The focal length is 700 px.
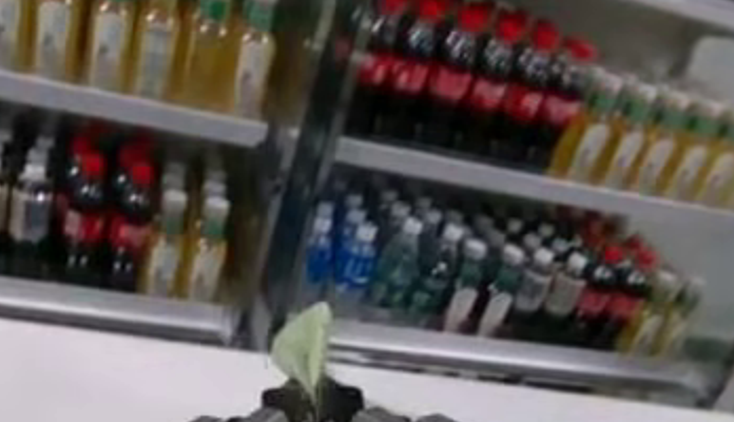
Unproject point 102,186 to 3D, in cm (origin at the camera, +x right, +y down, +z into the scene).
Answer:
(-41.9, -3.8, 105.1)

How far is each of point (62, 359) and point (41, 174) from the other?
2.534 ft

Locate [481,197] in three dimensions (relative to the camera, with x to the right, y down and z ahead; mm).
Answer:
(240, -28, 1535)

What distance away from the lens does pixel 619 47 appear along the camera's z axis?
1.632 m

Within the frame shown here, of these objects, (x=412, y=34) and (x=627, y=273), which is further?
(x=627, y=273)

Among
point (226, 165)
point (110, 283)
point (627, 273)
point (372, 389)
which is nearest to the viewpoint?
point (372, 389)

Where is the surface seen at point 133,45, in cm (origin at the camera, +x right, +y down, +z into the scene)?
(-34.6, -24.5, 99.3)

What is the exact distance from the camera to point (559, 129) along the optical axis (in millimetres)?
1273

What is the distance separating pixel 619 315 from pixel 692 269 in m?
0.250

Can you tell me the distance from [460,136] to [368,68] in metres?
0.219

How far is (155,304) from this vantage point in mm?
1105

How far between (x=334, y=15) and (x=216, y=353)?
25.99 inches

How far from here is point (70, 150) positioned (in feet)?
3.603

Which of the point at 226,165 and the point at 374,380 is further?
the point at 226,165

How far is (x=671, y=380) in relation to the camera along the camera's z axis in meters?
1.457

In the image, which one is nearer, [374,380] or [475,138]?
[374,380]

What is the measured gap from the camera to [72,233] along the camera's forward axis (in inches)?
41.51

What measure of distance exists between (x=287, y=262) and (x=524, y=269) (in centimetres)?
48.2

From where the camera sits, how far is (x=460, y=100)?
3.911 feet

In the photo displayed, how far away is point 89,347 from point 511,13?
3.604 ft

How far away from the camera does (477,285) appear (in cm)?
132.0

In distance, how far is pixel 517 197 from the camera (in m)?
1.546

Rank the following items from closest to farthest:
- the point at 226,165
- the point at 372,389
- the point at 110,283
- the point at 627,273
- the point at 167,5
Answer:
the point at 372,389 → the point at 167,5 → the point at 110,283 → the point at 226,165 → the point at 627,273
